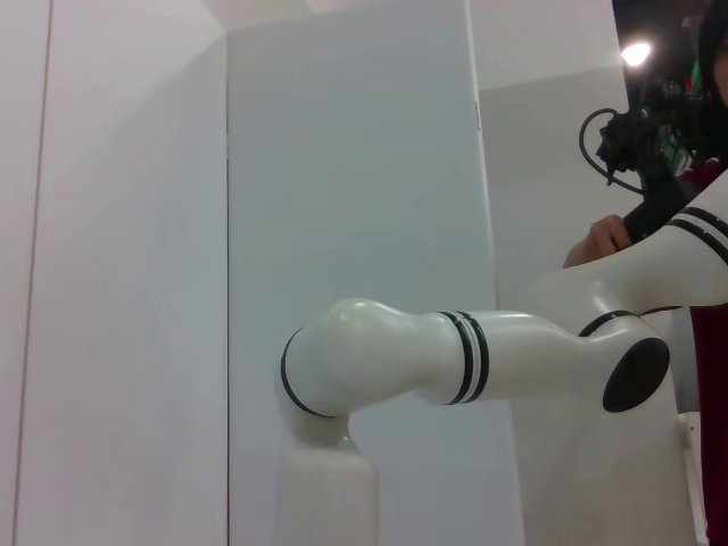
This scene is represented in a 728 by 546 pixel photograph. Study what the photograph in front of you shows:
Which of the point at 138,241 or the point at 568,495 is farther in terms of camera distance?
the point at 568,495

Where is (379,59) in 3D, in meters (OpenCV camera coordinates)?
(0.036, -0.340, 1.089)

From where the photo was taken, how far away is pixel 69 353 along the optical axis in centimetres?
68.6

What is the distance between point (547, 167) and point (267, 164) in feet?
4.127

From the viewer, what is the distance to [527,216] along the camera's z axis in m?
2.086

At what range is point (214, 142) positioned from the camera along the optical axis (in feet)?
3.462

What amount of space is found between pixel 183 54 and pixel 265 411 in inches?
20.68

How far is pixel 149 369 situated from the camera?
81.0 centimetres

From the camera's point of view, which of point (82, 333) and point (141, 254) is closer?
point (82, 333)

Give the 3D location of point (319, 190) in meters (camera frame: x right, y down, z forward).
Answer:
(-0.057, -0.130, 1.049)

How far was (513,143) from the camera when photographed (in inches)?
85.00

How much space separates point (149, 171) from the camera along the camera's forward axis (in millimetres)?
872

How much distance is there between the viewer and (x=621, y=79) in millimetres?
2091

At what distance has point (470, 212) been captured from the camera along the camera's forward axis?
99.8 centimetres

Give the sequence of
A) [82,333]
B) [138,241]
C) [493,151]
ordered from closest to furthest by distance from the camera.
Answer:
[82,333] < [138,241] < [493,151]

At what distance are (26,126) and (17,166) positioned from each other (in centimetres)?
4.6

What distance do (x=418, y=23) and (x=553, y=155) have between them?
112.7 cm

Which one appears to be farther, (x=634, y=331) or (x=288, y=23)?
(x=288, y=23)

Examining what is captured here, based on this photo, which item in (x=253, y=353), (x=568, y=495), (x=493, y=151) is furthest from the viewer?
(x=493, y=151)

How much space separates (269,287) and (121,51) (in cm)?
37.2

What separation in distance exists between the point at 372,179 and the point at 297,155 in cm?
12.7

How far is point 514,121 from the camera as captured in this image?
2.177 m

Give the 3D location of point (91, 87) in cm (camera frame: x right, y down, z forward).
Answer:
(-29.6, -21.2, 78.2)
